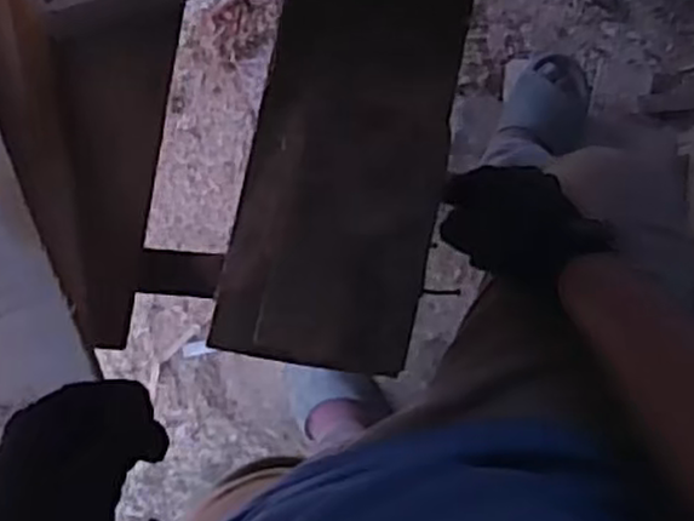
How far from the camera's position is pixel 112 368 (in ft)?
5.086

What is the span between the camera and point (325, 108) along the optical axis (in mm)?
675

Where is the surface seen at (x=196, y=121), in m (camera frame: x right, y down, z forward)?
(-0.240, -0.227, 1.393)

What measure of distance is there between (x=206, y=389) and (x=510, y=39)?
790mm

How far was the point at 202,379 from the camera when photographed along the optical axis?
5.029 feet

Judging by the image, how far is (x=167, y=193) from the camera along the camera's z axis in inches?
57.24

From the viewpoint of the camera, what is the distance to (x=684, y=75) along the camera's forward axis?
139.6cm

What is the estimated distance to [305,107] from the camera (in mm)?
677

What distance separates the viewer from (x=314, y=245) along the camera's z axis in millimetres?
677

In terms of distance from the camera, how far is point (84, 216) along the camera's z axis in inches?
26.86

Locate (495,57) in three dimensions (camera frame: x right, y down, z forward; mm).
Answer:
(246, -336, 1386)

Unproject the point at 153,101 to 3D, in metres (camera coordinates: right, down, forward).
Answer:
(-0.155, -0.130, 0.697)

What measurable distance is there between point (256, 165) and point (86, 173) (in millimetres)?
130

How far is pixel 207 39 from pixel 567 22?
595mm

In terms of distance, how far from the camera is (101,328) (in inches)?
27.40
